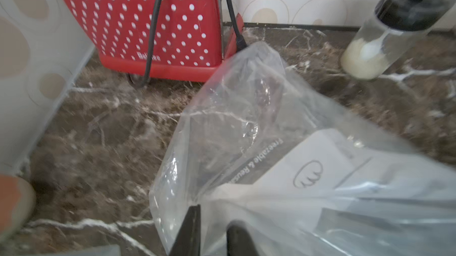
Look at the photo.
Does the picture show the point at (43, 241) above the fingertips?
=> no
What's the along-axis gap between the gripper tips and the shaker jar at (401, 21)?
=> about 16.2 centimeters
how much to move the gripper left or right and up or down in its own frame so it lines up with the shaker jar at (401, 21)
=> right by 22.2 centimeters and up by 9.5 centimeters
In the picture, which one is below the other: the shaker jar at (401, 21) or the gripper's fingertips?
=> the gripper's fingertips
